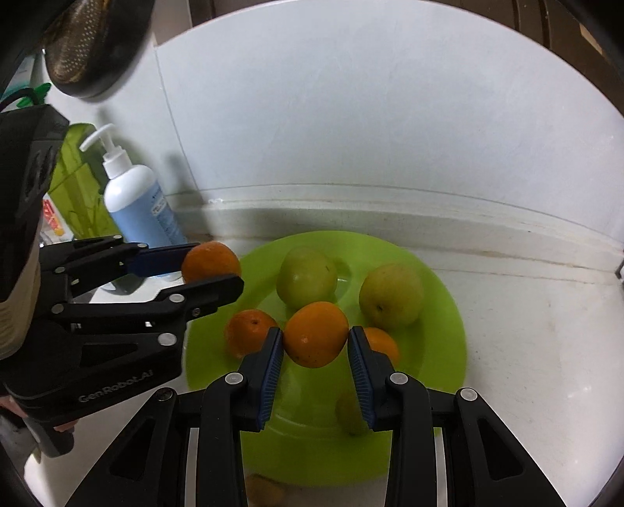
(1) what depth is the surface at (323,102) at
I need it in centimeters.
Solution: 16.5
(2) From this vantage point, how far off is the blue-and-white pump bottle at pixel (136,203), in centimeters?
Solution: 16.7
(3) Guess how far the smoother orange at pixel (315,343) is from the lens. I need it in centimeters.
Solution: 10.9
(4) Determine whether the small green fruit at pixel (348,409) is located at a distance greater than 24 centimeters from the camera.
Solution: no
